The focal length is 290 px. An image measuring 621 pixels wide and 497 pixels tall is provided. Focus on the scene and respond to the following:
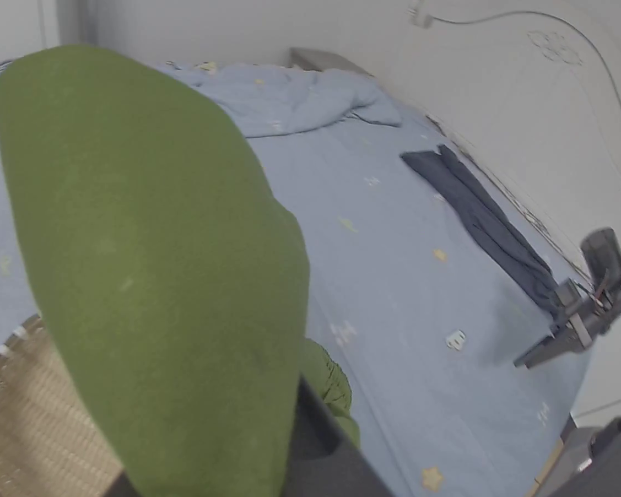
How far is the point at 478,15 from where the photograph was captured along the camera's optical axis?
0.882 metres

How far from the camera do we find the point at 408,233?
2.070 feet

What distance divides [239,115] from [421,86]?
1019mm

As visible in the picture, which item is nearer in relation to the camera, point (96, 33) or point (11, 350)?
point (11, 350)

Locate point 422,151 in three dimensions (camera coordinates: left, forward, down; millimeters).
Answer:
(-398, 943, -319)

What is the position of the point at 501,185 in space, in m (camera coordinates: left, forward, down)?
(-0.762, 1.031, -0.215)

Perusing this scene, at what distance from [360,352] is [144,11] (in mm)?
1640

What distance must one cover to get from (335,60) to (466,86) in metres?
0.831

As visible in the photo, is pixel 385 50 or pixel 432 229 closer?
pixel 432 229

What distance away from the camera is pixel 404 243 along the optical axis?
603 mm

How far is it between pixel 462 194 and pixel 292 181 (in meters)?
0.539

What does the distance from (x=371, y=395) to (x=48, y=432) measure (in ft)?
1.258

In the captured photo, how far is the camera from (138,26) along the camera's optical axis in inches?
38.32

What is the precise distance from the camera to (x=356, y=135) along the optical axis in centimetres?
87.4

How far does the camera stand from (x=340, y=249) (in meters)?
0.527

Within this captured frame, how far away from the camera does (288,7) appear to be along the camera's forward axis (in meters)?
1.275

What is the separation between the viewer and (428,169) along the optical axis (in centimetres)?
83.2

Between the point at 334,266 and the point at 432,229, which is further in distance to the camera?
the point at 432,229

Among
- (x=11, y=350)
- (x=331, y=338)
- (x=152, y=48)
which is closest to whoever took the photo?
(x=11, y=350)

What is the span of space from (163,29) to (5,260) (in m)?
1.435

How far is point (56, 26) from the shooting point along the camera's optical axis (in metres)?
0.503

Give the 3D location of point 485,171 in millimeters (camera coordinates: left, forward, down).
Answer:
(-719, 1066, -280)

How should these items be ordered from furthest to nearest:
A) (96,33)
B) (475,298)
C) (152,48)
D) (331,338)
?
(152,48) > (96,33) > (475,298) > (331,338)
